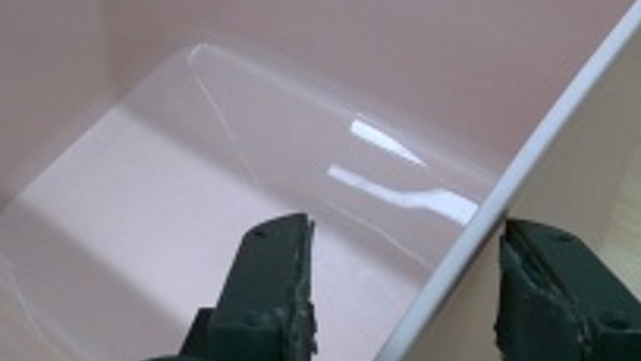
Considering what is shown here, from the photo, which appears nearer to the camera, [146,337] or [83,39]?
[146,337]

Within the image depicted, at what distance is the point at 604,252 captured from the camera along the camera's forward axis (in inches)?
8.76

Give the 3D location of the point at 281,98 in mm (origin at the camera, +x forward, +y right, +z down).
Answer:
(288, -16, -33)

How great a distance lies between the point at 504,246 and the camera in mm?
89

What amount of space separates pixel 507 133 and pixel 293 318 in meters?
0.17

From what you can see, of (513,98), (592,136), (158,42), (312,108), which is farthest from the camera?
(158,42)

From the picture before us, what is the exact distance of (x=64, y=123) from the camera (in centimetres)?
28.7

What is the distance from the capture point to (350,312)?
0.23 m

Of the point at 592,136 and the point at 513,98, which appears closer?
the point at 592,136

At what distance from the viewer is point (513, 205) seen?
0.09 m

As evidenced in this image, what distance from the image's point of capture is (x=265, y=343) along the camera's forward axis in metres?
0.07

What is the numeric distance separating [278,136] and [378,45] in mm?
57

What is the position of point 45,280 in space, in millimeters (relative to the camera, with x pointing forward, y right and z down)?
(257, -103, 38)

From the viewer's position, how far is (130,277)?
25.2 centimetres

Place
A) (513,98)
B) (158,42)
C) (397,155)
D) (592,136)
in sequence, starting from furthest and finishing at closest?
(158,42) → (397,155) → (513,98) → (592,136)

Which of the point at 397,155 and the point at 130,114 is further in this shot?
the point at 130,114

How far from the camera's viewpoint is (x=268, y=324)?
7.1 cm

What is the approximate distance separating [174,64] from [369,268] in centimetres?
13.8

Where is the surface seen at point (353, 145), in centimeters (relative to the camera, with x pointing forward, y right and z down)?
(26.7, 1.3, -1.3)

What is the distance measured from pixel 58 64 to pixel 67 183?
0.05 meters

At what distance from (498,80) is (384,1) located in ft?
0.15

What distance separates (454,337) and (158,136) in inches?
8.60

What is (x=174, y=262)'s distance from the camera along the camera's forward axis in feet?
0.83
